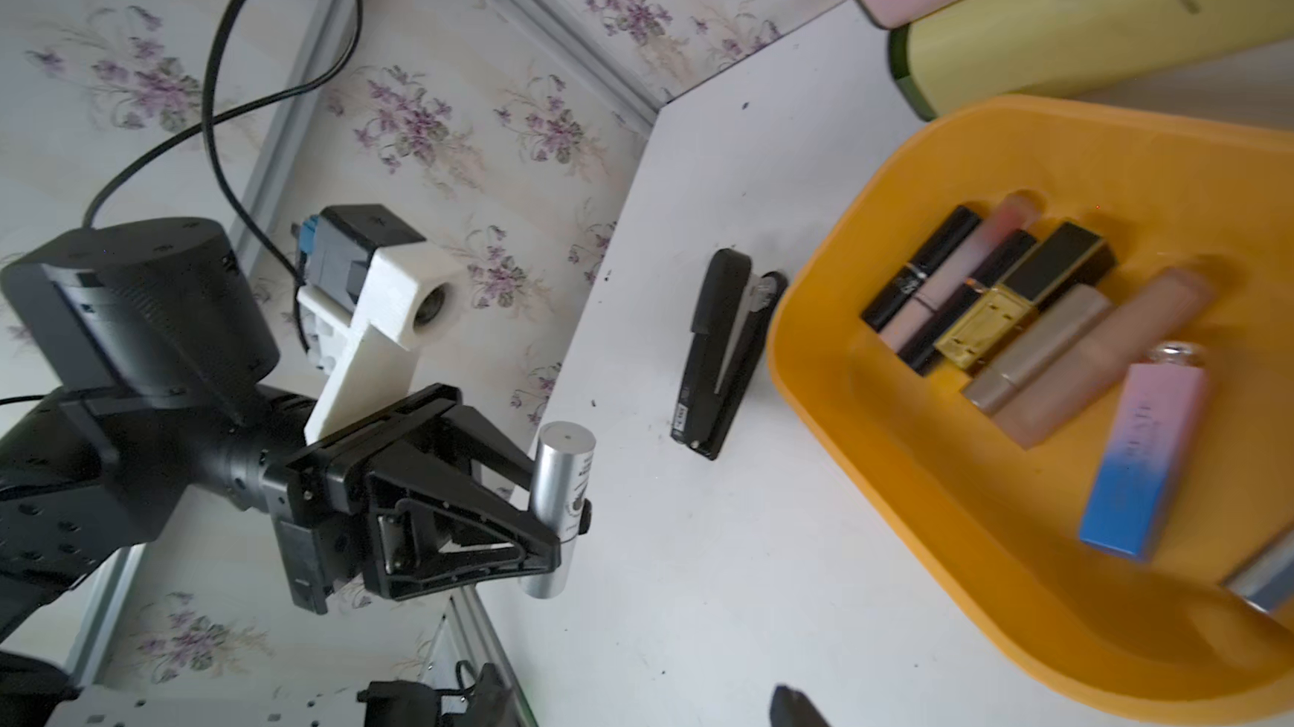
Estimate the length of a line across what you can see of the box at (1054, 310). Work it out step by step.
Actual span ≈ 21.8 cm
Opposite edges: (1054, 102), (1054, 690)
Span in the image = 690 - 102 = 588 px
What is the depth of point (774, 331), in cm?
30.6
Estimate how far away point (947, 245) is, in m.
0.28
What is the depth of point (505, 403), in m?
0.77
